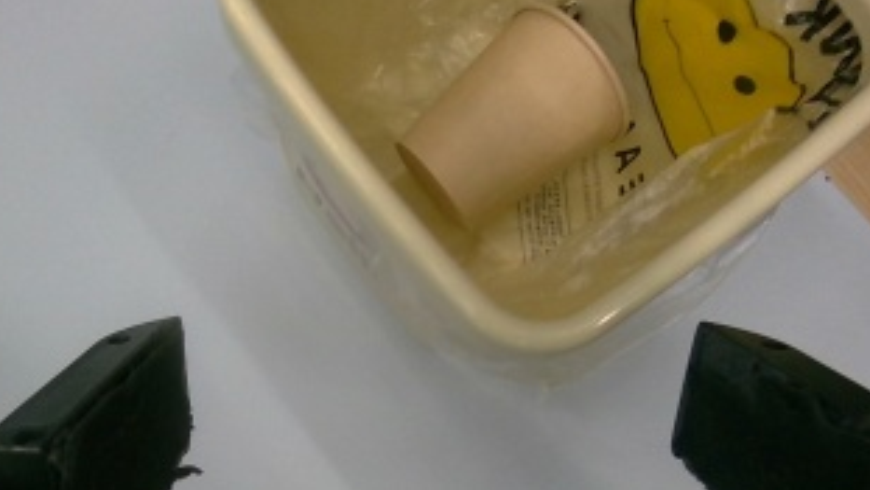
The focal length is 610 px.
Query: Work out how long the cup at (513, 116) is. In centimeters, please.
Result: Probably 8.3 centimeters.
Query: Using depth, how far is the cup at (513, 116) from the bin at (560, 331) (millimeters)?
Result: It comes to 126 millimeters.
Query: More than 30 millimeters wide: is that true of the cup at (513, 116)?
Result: yes
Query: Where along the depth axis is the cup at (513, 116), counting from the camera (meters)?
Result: I'd say 0.249 meters.
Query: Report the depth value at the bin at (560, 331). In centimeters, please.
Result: The camera is 15.8 centimeters from the bin at (560, 331).
